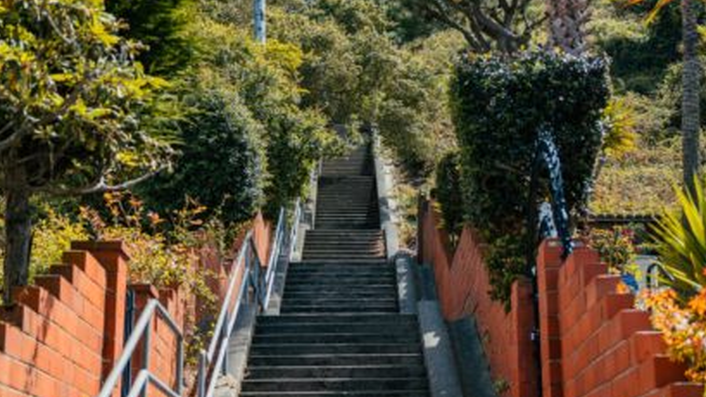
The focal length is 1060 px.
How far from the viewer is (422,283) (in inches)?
619

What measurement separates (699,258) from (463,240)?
4940 mm

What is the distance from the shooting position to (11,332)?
5031mm

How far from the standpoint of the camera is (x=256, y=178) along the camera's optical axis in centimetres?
1409

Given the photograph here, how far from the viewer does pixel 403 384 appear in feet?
34.2

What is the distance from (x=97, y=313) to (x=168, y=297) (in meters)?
2.28

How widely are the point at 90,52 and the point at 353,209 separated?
1845 cm

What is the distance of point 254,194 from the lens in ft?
45.8

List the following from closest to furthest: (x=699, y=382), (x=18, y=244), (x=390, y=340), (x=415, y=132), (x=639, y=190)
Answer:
(x=699, y=382) < (x=18, y=244) < (x=390, y=340) < (x=639, y=190) < (x=415, y=132)

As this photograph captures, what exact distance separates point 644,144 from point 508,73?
60.6 ft

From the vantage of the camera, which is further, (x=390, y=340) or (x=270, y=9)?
(x=270, y=9)

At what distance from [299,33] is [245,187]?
1494 centimetres

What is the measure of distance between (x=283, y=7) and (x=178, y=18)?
27.4m

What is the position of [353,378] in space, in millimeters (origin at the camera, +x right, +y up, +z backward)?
(0, -1813, -10569)

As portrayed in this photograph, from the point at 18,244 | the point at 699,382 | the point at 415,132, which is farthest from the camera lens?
the point at 415,132

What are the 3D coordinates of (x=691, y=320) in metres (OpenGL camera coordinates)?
(1.64, -0.59, -5.12)

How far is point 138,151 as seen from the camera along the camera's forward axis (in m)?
7.18

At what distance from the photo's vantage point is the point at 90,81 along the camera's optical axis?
6095 mm

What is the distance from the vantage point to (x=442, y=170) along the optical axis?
13.9 m

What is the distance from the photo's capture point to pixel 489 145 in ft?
32.4

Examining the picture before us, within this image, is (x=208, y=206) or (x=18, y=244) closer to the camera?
(x=18, y=244)

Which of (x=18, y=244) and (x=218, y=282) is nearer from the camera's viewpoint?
(x=18, y=244)

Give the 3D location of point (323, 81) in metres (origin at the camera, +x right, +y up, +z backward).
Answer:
(-0.77, 3.02, -27.68)
